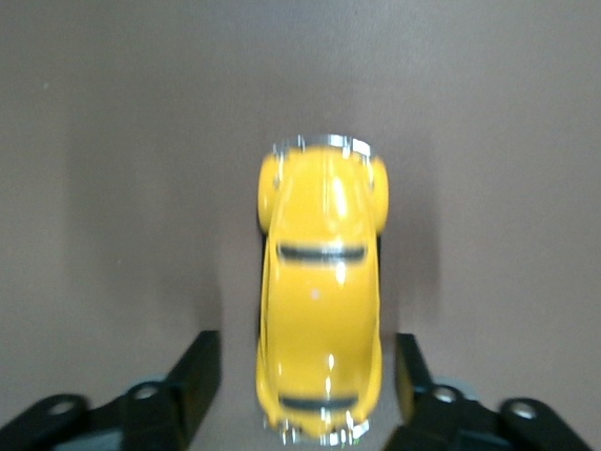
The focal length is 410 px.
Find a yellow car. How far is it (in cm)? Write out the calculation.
Pixel: (324, 184)
Endpoints: (262, 289), (379, 290)
Span in the image = √((379 - 262)² + (290 - 289)²) = 117 px
Actual span ≈ 3.9 cm
Depth = focal length × actual span / span in the image = 410 × 3.9 / 117 = 13.7 cm
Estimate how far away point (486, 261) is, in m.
0.16
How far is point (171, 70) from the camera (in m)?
0.16
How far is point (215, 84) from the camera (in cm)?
16.1
